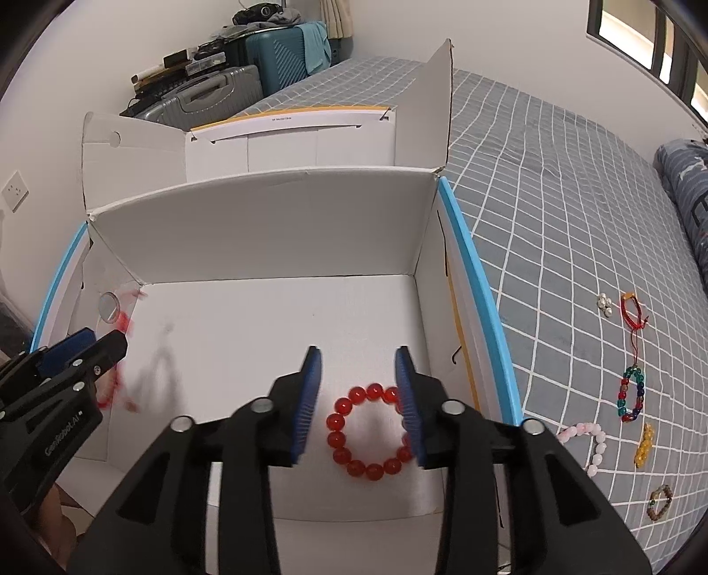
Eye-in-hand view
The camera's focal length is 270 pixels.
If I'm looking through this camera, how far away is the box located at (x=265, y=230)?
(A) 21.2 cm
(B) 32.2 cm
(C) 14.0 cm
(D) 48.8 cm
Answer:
A
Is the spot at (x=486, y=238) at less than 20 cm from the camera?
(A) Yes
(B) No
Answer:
B
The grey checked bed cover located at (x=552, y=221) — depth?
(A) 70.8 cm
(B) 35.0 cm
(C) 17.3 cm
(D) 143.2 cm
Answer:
B
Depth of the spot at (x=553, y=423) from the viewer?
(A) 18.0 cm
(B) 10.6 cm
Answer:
A
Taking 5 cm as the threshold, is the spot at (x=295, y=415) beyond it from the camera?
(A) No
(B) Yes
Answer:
B
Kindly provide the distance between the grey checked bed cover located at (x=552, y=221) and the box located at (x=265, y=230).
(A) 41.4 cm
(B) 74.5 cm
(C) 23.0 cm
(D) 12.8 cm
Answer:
A
